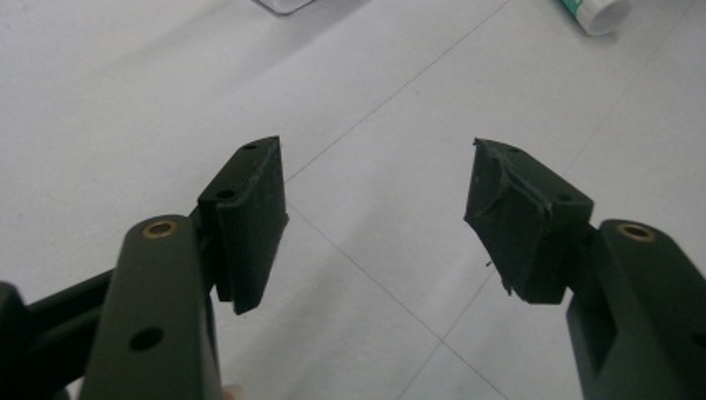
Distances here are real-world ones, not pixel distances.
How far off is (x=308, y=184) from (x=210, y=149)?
5.2 cm

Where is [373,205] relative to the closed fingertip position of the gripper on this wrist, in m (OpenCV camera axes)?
(0.004, 0.007, 0.052)

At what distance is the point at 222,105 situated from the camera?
18.6cm

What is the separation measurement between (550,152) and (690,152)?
0.239 ft

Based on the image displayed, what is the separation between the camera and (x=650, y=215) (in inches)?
6.38

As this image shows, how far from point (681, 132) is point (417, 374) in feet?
0.617

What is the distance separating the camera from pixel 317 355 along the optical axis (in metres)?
0.129

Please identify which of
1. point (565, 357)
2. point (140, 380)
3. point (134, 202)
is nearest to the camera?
point (140, 380)

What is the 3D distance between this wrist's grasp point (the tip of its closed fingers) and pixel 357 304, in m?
0.054

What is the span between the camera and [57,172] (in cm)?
16.3

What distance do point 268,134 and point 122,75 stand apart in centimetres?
9.2

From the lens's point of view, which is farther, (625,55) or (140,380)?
(625,55)

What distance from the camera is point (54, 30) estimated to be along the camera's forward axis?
0.694 ft

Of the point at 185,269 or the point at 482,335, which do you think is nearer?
the point at 185,269

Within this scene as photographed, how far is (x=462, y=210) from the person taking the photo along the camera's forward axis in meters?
0.160

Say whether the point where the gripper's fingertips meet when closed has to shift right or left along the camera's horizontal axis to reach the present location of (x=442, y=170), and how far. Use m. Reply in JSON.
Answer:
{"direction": "right", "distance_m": 0.037}

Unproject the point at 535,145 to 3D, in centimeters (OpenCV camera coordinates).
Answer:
(9.1, -2.7, 18.0)

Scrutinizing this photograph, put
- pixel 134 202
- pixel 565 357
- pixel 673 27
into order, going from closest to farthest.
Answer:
pixel 565 357 → pixel 134 202 → pixel 673 27

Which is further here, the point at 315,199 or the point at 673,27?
the point at 673,27

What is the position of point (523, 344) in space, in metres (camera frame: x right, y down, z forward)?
(0.063, 0.053, 0.133)

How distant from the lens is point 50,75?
0.193m

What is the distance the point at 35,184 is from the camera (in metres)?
0.160

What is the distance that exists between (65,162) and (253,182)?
0.443ft

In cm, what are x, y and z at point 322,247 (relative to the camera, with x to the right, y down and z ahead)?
(-1.3, 1.9, 15.0)

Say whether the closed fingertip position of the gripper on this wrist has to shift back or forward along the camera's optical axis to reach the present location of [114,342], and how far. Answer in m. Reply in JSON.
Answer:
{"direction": "back", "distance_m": 0.054}

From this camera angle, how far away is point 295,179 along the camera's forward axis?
166mm

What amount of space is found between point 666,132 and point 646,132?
0.011 m
